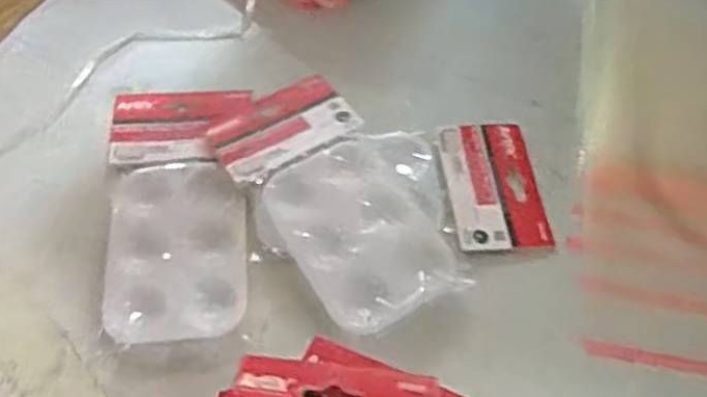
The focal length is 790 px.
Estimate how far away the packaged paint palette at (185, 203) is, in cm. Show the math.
Edge pixels: (179, 91), (173, 343)
True span: about 16.7 cm
Span in pixels = sqrt((179 - 173)^2 + (343 - 91)^2) = 252 px
Distance = focal length * true span / span in pixels = 790 * 16.7 / 252 = 52.4 cm
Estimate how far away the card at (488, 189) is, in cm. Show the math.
Edge pixels: (476, 125), (505, 253)
True span: about 9.0 cm
Span in pixels = sqrt((505 - 476)^2 + (253 - 125)^2) = 131 px
Distance = focal length * true span / span in pixels = 790 * 9.0 / 131 = 54.3 cm
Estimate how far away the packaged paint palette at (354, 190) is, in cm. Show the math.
Edge pixels: (279, 88), (410, 316)
True span: about 17.3 cm
Span in pixels = sqrt((410 - 279)^2 + (316 - 88)^2) = 263 px
Distance = focal length * true span / span in pixels = 790 * 17.3 / 263 = 52.0 cm
